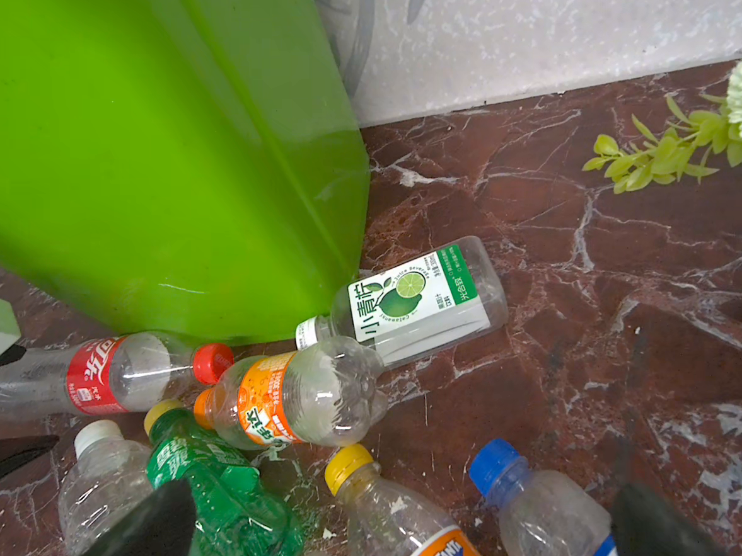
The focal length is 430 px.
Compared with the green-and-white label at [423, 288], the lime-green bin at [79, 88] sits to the left in the photo.
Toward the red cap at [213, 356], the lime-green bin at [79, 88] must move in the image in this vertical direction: down.
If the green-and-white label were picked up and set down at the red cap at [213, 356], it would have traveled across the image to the left.
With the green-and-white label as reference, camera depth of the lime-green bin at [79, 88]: closer.
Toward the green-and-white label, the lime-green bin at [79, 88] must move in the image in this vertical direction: down.
